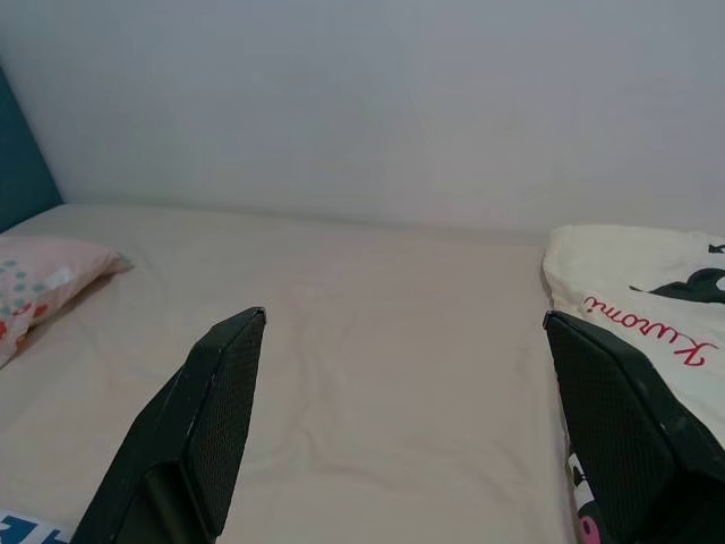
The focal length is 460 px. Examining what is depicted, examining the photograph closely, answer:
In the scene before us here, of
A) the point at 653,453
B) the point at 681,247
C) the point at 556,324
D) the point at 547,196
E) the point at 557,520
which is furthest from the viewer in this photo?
the point at 547,196

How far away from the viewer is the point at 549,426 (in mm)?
514

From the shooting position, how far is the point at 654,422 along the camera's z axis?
0.071 m

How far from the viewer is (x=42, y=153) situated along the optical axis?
1.126 m

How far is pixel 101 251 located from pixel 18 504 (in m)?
0.448

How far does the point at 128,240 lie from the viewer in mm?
951

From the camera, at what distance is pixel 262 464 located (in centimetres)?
50.3

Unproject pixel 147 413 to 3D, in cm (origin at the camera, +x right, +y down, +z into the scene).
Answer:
(-3.4, 2.3, 7.3)

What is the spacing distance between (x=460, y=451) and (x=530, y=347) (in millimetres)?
197

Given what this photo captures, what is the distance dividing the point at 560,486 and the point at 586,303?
25.5 cm

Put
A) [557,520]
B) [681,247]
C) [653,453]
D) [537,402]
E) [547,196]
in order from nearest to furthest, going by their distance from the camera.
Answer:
[653,453] < [557,520] < [537,402] < [681,247] < [547,196]

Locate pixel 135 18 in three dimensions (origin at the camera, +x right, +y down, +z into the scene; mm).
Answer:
(-439, -478, 880)

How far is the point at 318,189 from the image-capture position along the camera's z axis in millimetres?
957

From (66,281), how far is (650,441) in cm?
85.8

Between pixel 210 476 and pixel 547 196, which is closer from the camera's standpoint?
pixel 210 476

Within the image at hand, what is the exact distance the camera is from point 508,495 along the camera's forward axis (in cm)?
45.3

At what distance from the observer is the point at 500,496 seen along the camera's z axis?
45.3 cm

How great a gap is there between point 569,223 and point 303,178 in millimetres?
524

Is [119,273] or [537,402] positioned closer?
[537,402]

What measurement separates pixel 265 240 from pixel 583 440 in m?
0.857

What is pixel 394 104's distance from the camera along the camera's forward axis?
2.723ft

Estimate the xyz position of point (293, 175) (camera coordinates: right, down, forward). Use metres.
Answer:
(-0.146, -0.192, 0.954)

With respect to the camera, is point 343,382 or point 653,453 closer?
point 653,453
